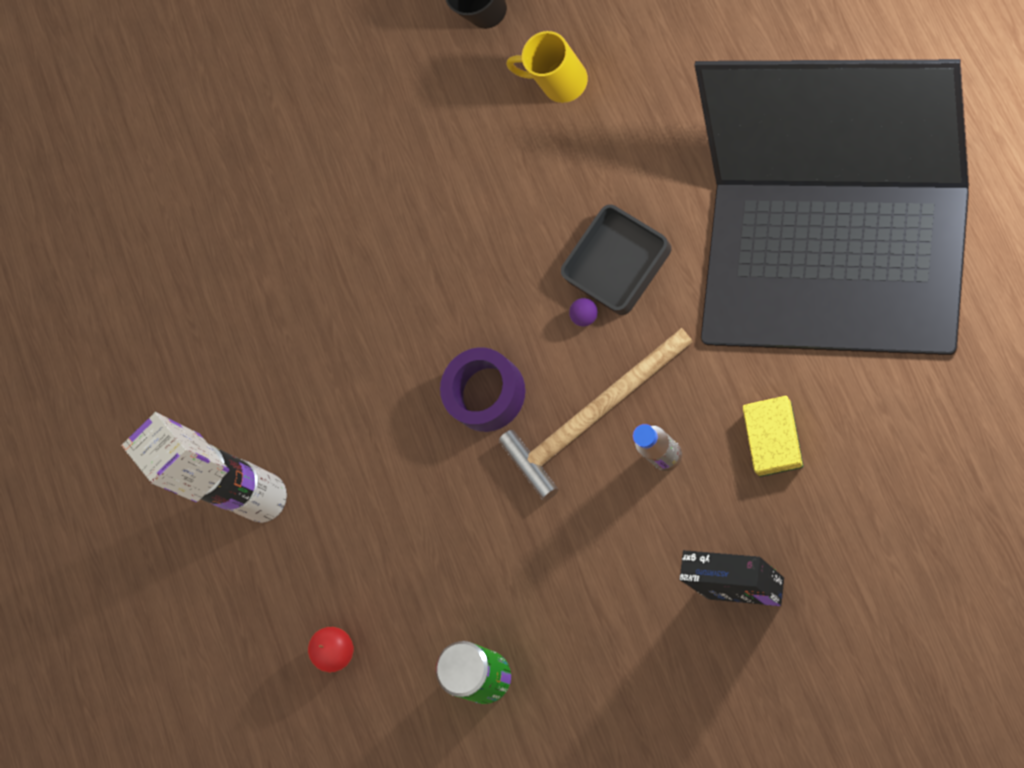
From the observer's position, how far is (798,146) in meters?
2.781

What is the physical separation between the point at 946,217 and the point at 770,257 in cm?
24.5

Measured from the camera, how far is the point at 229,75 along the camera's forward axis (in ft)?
10.452

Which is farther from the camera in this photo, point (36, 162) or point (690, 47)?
point (36, 162)

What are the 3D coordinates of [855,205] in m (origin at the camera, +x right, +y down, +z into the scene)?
(0.475, -0.247, 2.801)

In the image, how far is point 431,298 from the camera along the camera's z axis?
9.782 feet

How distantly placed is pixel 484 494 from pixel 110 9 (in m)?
1.061

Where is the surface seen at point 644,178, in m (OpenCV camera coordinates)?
(0.191, -0.296, 2.924)

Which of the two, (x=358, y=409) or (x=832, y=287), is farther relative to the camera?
(x=358, y=409)

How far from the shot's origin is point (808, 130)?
2.756 metres

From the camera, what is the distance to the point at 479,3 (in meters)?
3.074

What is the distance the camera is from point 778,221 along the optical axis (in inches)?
111.43

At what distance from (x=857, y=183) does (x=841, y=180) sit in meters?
0.022

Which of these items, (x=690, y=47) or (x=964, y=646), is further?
(x=690, y=47)

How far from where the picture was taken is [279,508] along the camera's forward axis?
295.8 cm

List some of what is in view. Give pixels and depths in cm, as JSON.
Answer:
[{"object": "hammer", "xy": [586, 417], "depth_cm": 283.4}, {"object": "tray", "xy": [616, 259], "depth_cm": 290.3}]

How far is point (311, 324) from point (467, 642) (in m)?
0.588

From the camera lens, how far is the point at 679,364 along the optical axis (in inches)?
111.71
